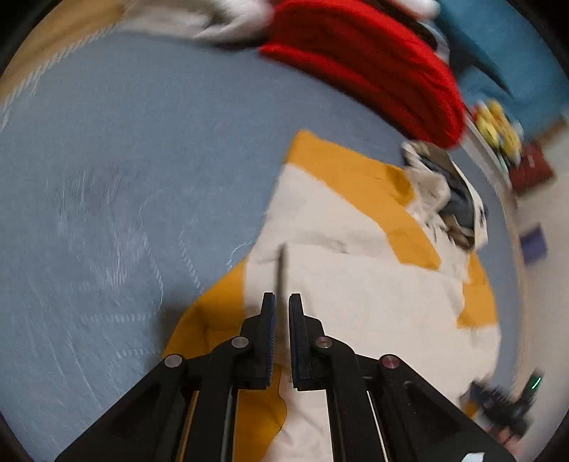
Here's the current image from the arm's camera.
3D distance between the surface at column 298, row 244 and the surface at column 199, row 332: 0.116 m.
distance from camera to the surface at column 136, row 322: 0.149 m.
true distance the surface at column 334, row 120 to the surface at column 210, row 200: 0.301 m.
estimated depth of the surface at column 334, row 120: 0.368 m.
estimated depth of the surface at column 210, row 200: 0.217 m.
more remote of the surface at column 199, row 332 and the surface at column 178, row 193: The surface at column 178, row 193.
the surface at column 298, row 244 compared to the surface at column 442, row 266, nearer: The surface at column 298, row 244.
